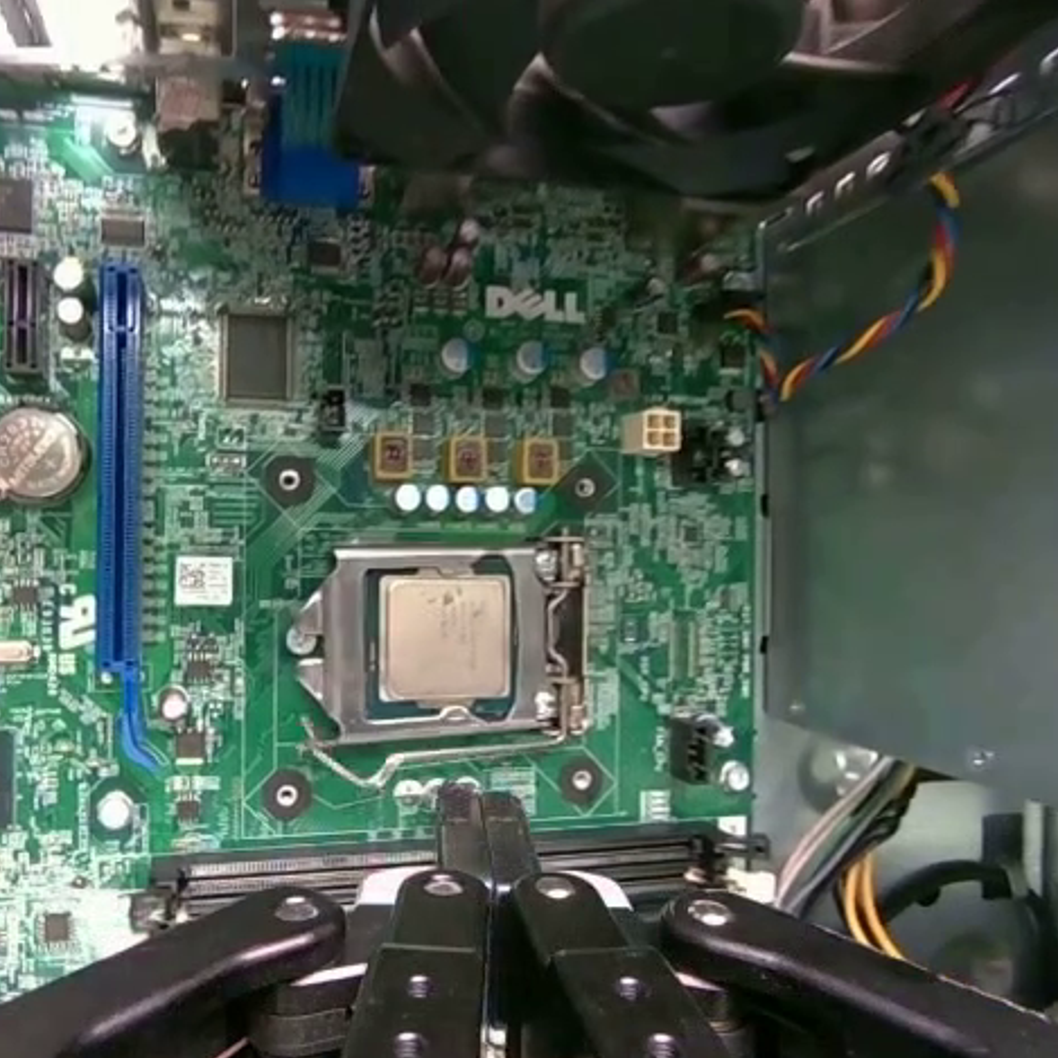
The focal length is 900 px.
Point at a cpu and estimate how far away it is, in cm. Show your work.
Pixel: (452, 639)
Opposite edges: (380, 639), (510, 639)
Size in the image = 510 - 380 = 130 px
Real size ≈ 3.3 cm
Distance = focal length * real size / size in the image = 900 * 3.3 / 130 = 22.8 cm
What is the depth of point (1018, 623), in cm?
17.1
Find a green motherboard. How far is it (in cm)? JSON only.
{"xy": [237, 664], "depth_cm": 21.3}
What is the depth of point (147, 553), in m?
0.209
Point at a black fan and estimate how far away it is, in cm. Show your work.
Pixel: (666, 55)
Opposite edges: (341, 92), (946, 92)
Size in the image = 946 - 341 = 605 px
Real size ≈ 9.7 cm
Distance = focal length * real size / size in the image = 900 * 9.7 / 605 = 14.4 cm
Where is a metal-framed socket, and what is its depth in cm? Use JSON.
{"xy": [560, 639], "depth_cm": 22.9}
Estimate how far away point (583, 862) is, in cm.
22.6
